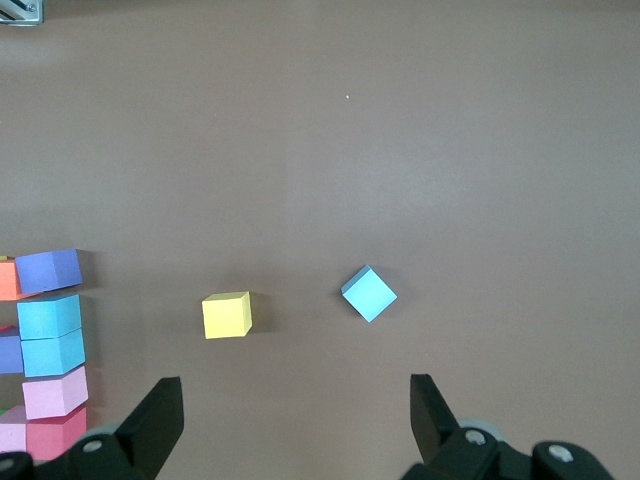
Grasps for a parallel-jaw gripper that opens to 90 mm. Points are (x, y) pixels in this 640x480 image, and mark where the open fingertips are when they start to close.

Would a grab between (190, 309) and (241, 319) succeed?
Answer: No

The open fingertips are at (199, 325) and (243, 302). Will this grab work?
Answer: No

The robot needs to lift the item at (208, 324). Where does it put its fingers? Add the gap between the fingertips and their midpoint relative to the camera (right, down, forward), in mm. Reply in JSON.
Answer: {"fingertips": [[208, 294], [255, 324]], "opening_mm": 90, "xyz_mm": [-147, 110, 628]}

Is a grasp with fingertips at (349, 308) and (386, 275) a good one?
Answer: Yes

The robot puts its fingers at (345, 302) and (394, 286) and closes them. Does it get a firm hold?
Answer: Yes

